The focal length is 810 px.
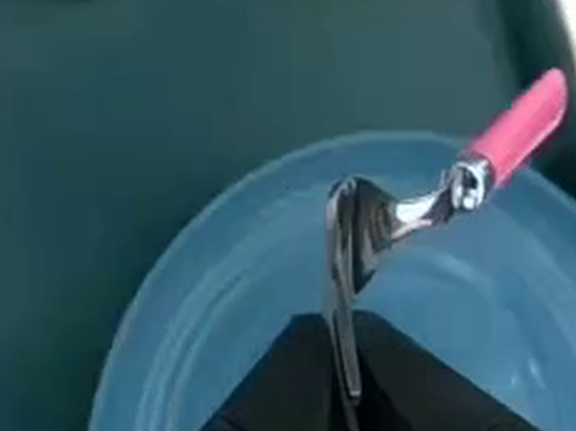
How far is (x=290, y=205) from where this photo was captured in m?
0.31

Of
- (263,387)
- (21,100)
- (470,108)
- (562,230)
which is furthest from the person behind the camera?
(470,108)

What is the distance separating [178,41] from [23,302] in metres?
0.12

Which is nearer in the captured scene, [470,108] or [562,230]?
[562,230]

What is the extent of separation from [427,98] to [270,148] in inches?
3.19

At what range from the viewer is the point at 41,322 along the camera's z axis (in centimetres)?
28.9

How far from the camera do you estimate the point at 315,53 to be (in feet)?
1.16

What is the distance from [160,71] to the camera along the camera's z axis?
0.33m

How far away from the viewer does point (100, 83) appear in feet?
1.04

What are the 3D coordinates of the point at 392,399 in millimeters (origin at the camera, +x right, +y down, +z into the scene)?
(10, 18, 79)

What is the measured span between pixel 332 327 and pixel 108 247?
217 millimetres

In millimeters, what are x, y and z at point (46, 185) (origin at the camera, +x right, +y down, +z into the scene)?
(-91, -11, 300)

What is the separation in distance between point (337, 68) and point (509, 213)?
3.78 inches

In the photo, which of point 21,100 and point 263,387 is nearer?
point 263,387

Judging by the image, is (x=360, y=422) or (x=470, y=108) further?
(x=470, y=108)

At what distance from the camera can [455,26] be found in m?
0.38

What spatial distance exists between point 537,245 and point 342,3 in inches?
5.34

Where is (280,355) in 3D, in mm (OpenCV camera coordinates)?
(-1, 16, 91)

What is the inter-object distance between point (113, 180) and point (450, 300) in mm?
147

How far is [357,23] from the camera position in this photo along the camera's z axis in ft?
1.19

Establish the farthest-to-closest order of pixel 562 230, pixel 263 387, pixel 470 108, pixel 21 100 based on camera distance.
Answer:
pixel 470 108
pixel 562 230
pixel 21 100
pixel 263 387

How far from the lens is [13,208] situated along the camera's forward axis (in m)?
0.29

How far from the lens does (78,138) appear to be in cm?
30.8
